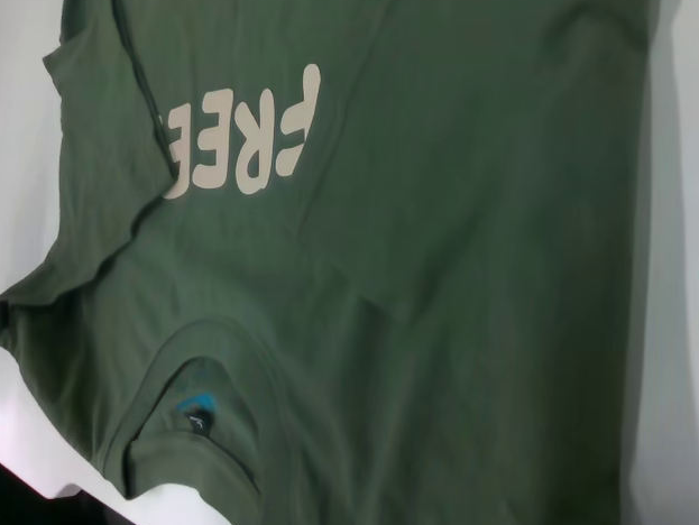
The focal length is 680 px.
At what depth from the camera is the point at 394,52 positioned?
26.5 centimetres

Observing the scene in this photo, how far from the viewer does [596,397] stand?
194 mm

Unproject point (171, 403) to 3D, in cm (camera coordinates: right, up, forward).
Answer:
(-9.6, -7.6, 36.9)

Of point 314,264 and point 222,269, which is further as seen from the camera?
point 222,269

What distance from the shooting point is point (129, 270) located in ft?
1.447

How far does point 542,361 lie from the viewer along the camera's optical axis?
20.3 cm

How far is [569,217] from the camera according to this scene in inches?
7.89

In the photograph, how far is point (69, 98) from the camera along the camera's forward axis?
0.511 meters

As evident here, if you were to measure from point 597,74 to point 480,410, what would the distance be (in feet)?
0.355

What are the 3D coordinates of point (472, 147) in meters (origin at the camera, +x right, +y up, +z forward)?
(0.042, 0.039, 0.231)

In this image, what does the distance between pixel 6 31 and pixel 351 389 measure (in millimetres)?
659

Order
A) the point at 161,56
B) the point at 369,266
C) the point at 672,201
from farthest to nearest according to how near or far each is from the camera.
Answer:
1. the point at 161,56
2. the point at 369,266
3. the point at 672,201

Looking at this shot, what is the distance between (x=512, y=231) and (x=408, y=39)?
0.092m

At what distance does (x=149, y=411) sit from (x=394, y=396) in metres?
0.192

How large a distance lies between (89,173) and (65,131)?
0.056m

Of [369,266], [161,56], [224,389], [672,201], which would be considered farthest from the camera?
[161,56]

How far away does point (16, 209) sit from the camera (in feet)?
2.159

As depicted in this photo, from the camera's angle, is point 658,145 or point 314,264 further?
point 314,264

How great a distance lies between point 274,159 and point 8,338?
0.320m

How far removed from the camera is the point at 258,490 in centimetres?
30.9

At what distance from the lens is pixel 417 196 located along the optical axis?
24.9 cm

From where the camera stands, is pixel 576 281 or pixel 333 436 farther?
pixel 333 436

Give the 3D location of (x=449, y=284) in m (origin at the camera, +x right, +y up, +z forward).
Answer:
(0.034, -0.008, 0.234)
